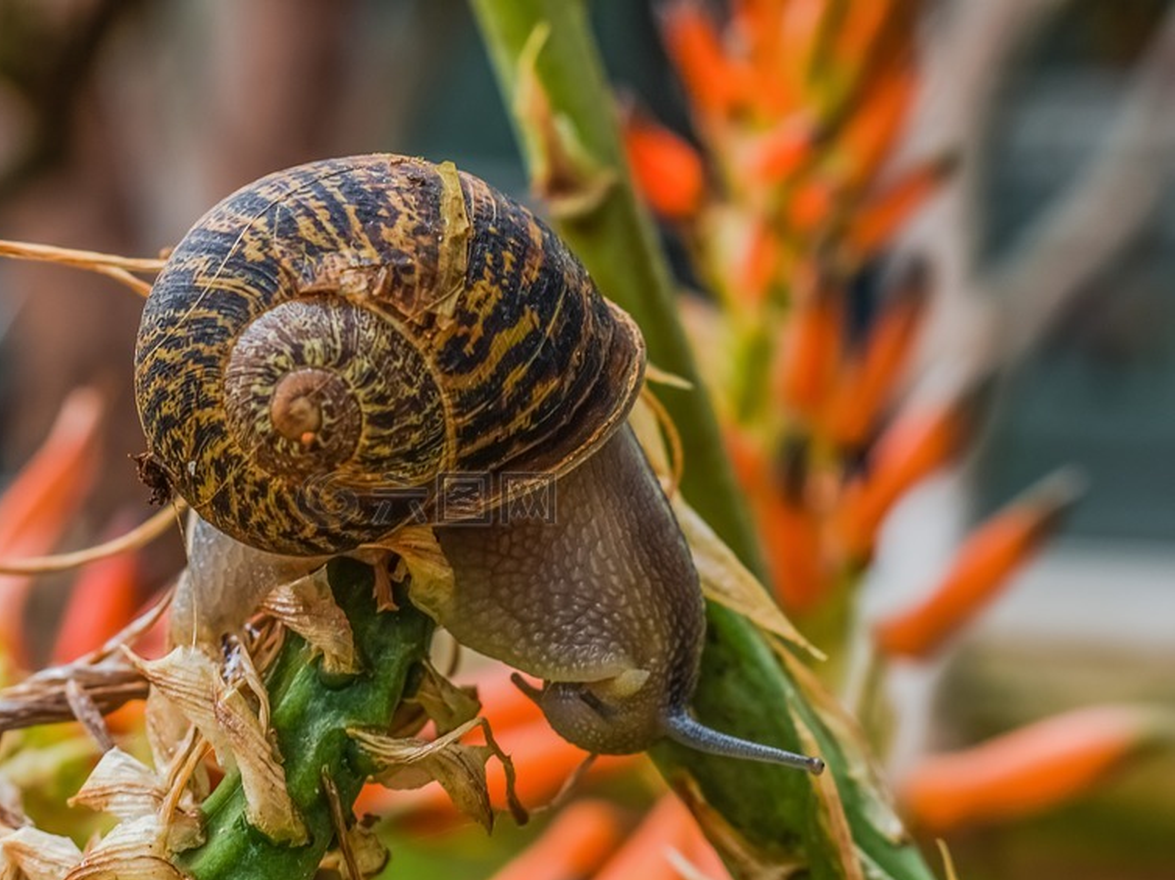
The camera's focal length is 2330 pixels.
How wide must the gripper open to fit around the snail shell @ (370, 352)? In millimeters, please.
29 millimeters
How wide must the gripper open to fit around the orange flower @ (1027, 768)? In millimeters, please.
8 millimeters
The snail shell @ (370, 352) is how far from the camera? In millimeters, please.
140 millimeters
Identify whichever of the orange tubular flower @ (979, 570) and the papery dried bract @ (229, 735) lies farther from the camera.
the orange tubular flower
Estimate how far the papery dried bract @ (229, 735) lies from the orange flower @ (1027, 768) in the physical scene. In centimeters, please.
10.6 centimeters
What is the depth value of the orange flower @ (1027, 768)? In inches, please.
8.4 inches
